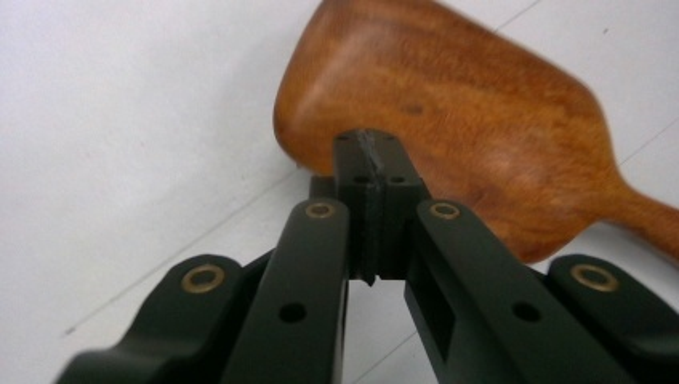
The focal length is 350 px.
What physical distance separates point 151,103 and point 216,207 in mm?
64

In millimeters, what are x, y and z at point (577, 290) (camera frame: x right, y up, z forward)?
(42, -17, 61)

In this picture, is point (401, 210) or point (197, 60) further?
point (197, 60)

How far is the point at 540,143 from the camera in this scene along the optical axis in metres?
0.128

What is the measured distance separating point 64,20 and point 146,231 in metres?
0.122

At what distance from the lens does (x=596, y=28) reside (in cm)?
18.4

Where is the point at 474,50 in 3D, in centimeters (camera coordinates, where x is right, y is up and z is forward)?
(5.1, 5.3, 13.0)

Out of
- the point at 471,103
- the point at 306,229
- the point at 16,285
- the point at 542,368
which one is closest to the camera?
the point at 542,368

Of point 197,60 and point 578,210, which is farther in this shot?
point 197,60

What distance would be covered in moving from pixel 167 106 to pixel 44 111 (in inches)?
2.42

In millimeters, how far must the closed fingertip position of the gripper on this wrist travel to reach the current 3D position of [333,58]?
45

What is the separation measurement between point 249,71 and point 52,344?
156 mm

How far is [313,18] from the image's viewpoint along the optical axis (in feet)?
0.431

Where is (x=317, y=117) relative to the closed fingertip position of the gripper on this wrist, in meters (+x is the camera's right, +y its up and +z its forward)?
(-0.012, 0.022, 0.014)

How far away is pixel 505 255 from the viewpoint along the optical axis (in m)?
0.066

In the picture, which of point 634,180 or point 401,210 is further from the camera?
point 634,180

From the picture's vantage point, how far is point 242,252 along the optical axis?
162 millimetres

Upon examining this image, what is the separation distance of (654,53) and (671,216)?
97mm

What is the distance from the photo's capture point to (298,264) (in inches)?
2.53

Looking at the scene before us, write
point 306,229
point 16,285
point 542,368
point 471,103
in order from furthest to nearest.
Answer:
point 16,285
point 471,103
point 306,229
point 542,368

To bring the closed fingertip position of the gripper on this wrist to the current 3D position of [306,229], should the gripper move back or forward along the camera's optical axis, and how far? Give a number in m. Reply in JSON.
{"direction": "back", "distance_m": 0.033}

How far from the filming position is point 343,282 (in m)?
0.063

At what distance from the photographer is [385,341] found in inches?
6.17

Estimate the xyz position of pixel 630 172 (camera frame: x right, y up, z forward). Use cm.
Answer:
(14.4, 1.0, 17.1)

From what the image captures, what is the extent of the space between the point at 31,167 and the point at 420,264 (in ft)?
0.629

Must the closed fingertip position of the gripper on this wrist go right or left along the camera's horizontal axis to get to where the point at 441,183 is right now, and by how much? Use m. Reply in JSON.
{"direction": "right", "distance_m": 0.032}

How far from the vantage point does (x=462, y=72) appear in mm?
127
